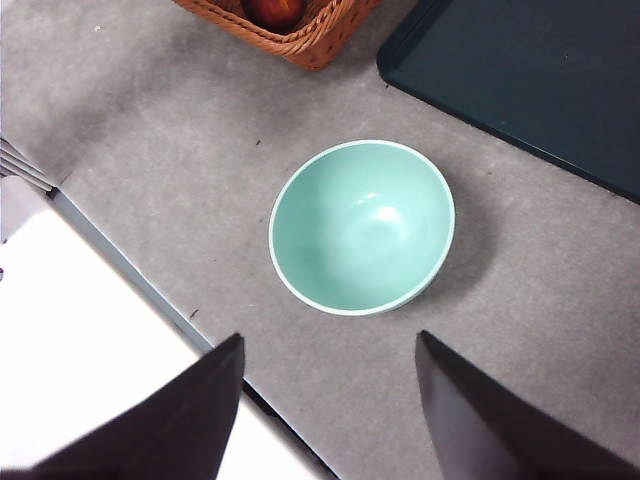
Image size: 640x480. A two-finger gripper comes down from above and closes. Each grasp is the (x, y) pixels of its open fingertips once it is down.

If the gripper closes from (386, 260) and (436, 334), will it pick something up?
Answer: Yes

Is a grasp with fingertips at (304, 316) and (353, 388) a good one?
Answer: No

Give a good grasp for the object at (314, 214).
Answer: [[369, 339], [372, 255]]

